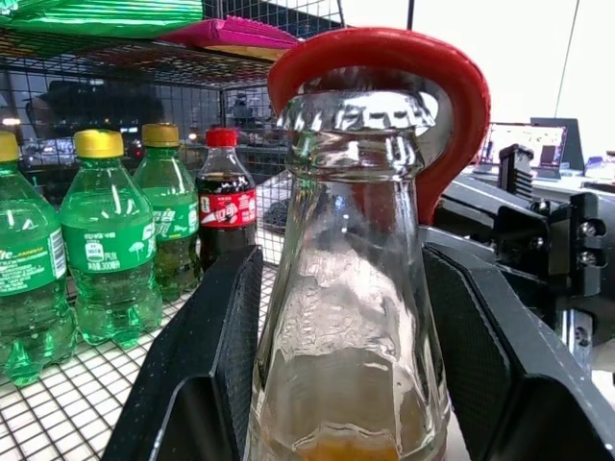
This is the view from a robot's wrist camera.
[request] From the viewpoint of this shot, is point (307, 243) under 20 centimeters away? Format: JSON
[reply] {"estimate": true}
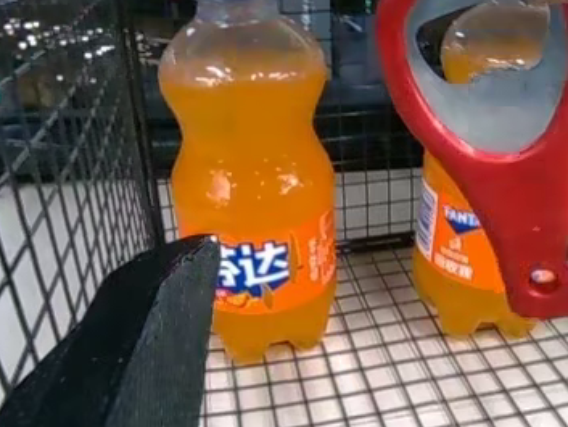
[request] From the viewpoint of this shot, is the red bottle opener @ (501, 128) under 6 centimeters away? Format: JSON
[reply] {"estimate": false}
